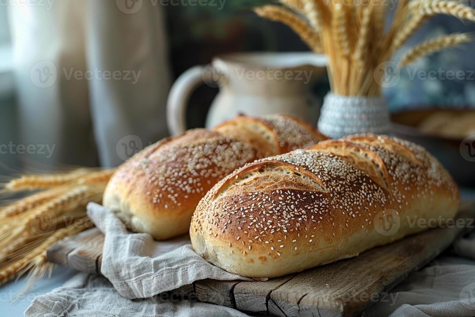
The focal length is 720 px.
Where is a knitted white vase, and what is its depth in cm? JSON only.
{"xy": [353, 115], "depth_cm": 83.0}
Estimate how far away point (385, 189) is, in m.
0.696
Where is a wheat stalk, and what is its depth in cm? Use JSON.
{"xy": [44, 180], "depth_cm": 78.8}
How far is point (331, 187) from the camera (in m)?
0.665
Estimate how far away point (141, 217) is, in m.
0.707
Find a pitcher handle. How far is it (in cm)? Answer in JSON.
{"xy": [183, 97], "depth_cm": 92.9}
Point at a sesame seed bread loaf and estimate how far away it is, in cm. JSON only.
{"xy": [319, 204], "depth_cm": 64.9}
